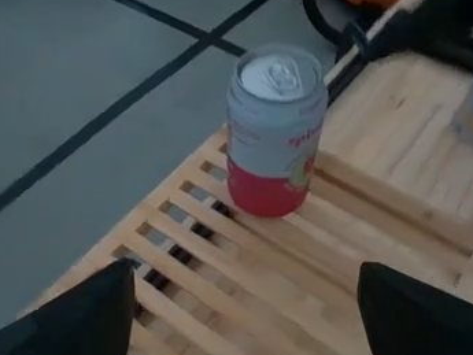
After a 40 centimetres push forward along its pointing axis, is the end effector still shy of the can at pixel (276, 96)?
Answer: no
sideways + vertical offset from gripper axis to the can at pixel (276, 96)
Report lengths in cm.
Answer: right: 2.6, up: 2.8
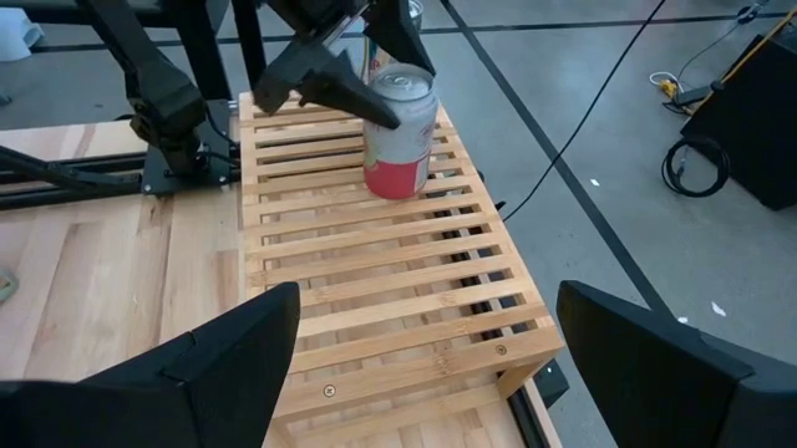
After a 60 centimetres push forward along its pointing axis, is the end effector still shy of the pink-and-white canned beverage at pixel (396, 147)?
Answer: no
